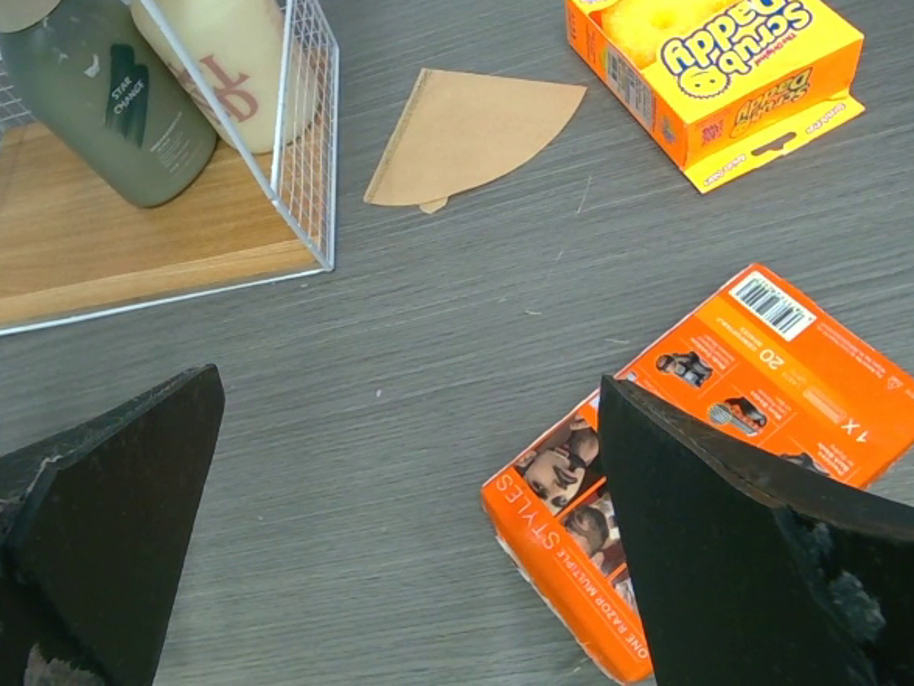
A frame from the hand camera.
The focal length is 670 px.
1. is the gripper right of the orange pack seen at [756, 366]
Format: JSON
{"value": false}
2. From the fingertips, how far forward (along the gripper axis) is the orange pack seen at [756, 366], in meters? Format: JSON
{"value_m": 0.093}
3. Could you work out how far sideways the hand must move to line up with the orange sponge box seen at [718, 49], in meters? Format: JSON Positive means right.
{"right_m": 0.166}
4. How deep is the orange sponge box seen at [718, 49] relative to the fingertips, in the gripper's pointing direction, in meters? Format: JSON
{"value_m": 0.261}
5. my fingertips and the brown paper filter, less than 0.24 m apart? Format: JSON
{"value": false}
